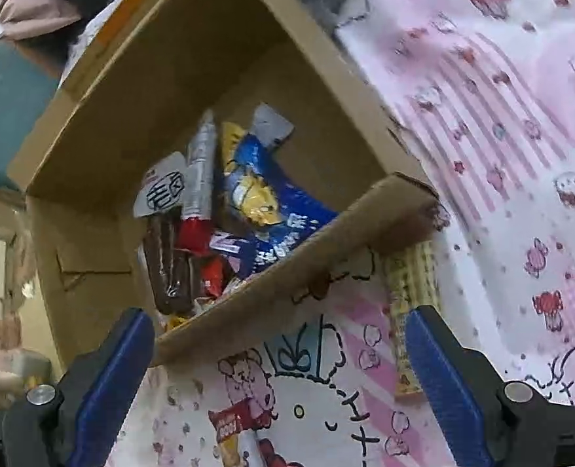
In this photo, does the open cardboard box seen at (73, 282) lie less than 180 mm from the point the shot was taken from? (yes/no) no
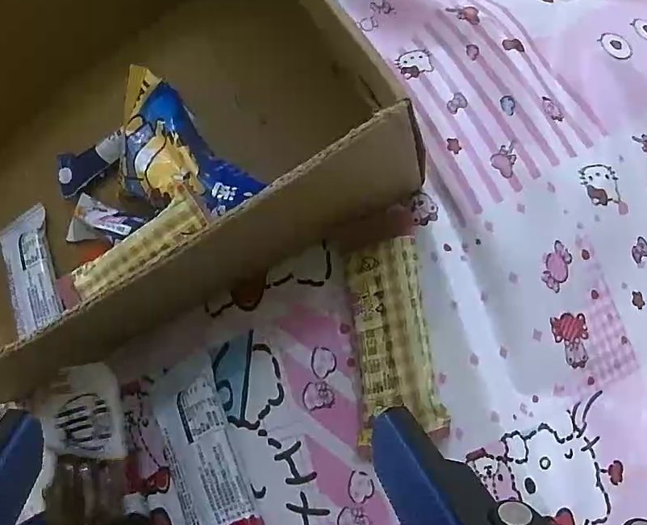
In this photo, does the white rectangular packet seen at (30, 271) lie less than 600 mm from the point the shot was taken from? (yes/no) yes
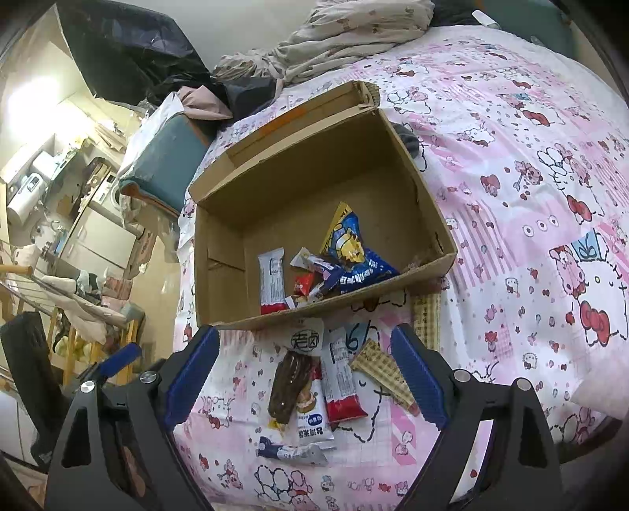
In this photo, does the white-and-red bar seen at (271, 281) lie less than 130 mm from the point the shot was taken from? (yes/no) no
